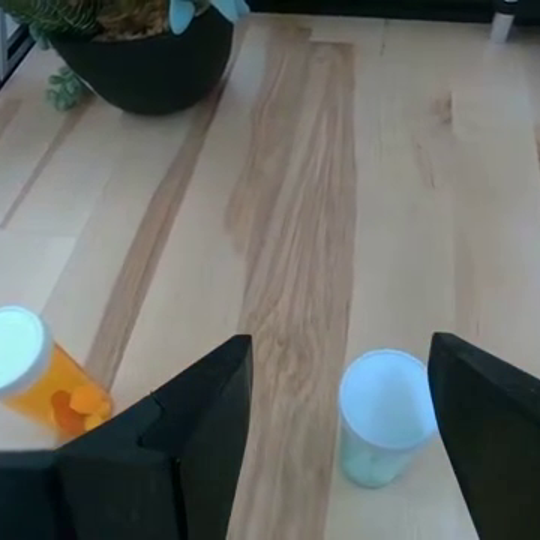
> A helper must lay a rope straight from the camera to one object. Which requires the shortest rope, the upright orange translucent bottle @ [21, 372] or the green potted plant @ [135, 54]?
The upright orange translucent bottle.
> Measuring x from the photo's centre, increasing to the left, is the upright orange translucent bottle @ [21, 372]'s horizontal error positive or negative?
Positive.
